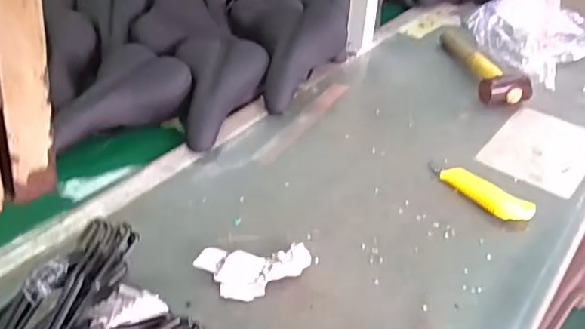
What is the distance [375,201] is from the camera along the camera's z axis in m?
0.787

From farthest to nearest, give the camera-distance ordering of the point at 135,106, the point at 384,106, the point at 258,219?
1. the point at 384,106
2. the point at 135,106
3. the point at 258,219

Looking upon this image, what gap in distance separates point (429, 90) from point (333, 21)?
22.1 centimetres

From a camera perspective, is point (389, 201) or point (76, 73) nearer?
point (389, 201)

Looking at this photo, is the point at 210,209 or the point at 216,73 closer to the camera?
the point at 210,209

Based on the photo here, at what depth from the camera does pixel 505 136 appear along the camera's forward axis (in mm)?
933

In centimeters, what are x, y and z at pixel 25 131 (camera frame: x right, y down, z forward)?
(-9.1, -1.1, 19.7)

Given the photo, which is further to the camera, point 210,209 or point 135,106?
point 135,106

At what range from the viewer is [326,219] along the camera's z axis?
0.752m

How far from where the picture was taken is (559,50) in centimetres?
116.4

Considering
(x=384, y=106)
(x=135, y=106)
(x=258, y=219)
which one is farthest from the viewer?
(x=384, y=106)

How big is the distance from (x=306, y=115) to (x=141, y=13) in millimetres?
375

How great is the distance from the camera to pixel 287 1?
3.867ft

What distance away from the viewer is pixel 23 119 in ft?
0.639

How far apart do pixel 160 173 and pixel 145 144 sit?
0.181 meters

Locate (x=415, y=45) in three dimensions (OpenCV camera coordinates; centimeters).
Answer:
(26.3, -25.4, 121.6)

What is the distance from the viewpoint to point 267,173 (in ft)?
2.717

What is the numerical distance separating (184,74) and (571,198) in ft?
2.006

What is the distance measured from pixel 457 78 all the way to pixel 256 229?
0.573 meters

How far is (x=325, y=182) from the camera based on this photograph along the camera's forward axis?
815 mm

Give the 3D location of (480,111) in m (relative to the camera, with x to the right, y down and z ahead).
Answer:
(0.328, -0.093, 0.990)

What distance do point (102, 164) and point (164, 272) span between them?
329 mm

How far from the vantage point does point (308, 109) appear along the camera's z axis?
3.170 ft
